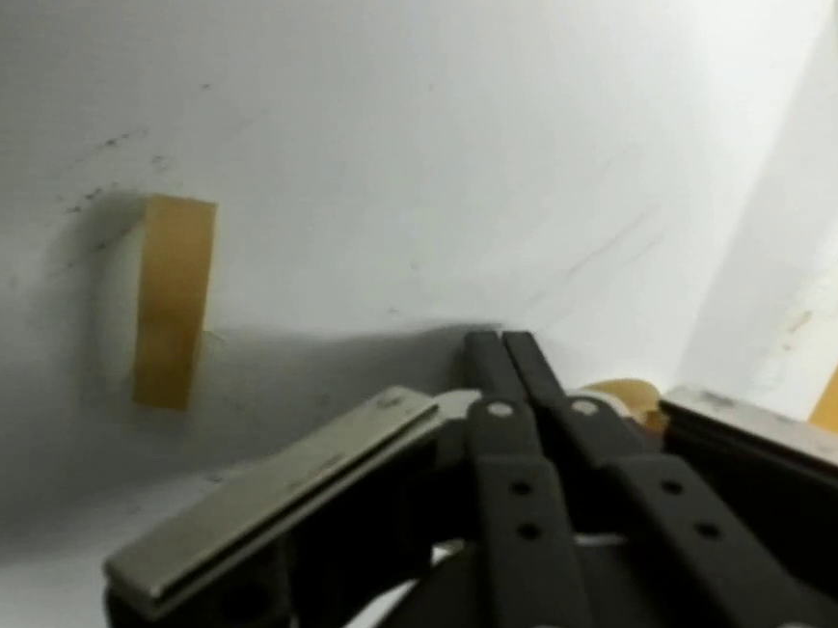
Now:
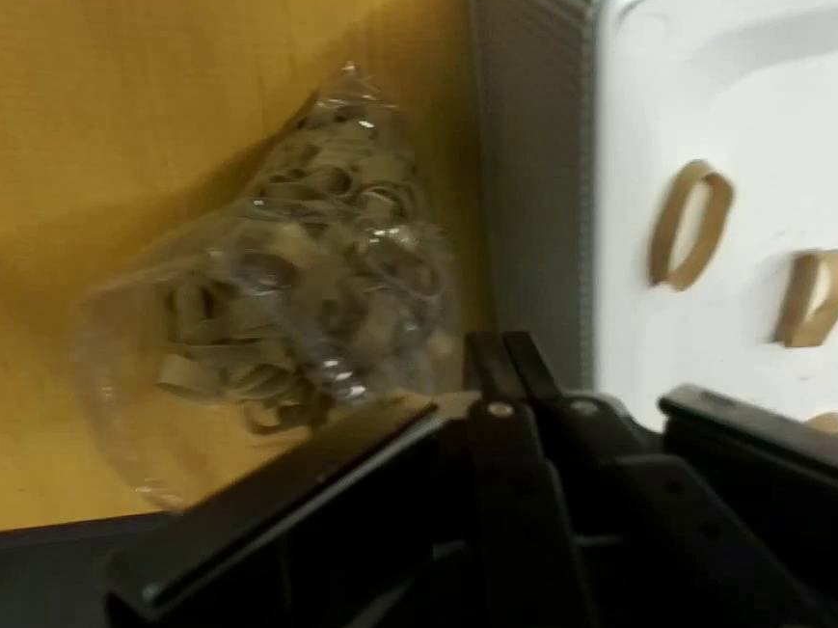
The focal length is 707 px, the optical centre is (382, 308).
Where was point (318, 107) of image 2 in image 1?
out of view
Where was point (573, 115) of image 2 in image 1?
out of view
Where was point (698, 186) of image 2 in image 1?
out of view
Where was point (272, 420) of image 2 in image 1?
out of view
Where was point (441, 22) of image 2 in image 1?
out of view
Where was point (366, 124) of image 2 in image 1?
out of view
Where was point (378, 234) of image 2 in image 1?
out of view
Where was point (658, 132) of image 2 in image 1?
out of view
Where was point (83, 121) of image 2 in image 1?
out of view
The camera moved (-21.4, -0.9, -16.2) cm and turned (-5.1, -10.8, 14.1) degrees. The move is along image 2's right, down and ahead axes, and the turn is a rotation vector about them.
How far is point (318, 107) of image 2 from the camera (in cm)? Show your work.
In image 1: out of view, so can't triangulate
Estimated depth ≈ 40.3 cm
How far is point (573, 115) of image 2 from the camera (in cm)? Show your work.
In image 1: out of view, so can't triangulate
Estimated depth ≈ 27.8 cm
